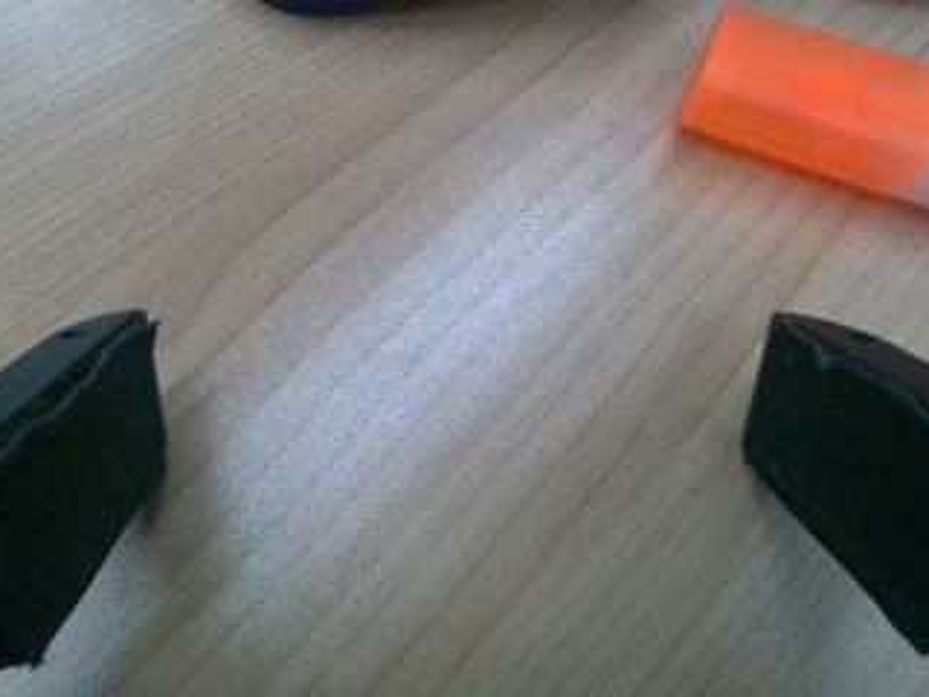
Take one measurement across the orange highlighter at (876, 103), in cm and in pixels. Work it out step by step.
True size ≈ 2.3 cm
Endpoints: (851, 183), (892, 53)
Apparent size = √((892 − 851)² + (183 − 53)²) = 136 px
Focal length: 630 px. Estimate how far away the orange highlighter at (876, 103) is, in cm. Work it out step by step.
Depth = focal length × true size ÷ apparent size = 630 × 2.3 ÷ 136 = 10.7 cm
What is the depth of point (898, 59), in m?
0.111
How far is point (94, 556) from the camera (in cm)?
7.2
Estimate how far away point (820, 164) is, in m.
0.113
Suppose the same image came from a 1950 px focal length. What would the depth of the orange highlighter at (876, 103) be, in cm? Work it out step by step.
Depth = focal length × true size ÷ apparent size = 1950 × 2.3 ÷ 136 = 33.0 cm
